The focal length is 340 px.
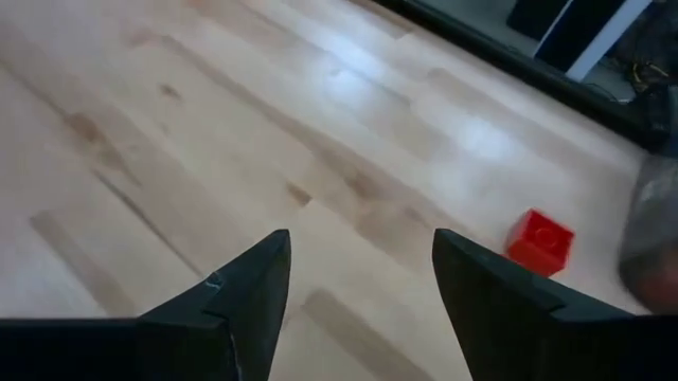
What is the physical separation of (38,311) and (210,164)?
12.4cm

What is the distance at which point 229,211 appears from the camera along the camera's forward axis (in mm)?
227

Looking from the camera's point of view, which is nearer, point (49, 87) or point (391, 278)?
point (391, 278)

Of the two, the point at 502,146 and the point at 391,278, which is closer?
the point at 391,278

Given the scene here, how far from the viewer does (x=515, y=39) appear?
2.222 metres

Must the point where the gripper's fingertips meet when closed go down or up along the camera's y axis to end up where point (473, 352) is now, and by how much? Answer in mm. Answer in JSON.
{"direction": "down", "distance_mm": 22}

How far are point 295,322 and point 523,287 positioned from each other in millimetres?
148

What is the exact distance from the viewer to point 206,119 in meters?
0.271

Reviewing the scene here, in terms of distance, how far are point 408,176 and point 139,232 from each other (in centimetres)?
18.8

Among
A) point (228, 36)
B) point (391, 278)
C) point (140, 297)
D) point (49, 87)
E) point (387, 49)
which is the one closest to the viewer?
point (140, 297)

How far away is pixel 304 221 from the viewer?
0.230m

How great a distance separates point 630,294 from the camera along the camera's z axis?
0.234 metres

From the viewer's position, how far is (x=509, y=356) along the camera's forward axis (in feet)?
0.228

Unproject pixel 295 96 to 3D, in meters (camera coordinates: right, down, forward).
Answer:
(-0.037, -0.080, 0.302)

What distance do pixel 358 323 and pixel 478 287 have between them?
130 mm

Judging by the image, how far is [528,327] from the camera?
0.064 metres

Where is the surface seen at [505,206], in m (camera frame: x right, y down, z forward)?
(0.129, 0.014, 0.264)

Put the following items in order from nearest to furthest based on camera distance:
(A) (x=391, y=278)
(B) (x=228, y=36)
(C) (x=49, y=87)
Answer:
(A) (x=391, y=278) < (C) (x=49, y=87) < (B) (x=228, y=36)

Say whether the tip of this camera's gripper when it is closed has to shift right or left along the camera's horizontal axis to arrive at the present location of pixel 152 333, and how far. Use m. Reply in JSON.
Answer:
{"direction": "left", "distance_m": 0.030}

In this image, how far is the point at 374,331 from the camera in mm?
195

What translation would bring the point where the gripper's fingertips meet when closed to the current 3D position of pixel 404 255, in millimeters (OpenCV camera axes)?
(33, 26, 118)

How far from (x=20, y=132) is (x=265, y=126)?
0.167 meters

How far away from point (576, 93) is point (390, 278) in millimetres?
292

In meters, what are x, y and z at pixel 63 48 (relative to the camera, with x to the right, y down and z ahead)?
(-0.235, -0.120, 0.293)

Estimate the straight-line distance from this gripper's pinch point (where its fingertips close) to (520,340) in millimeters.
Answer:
51

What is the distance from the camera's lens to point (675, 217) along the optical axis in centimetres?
22.4
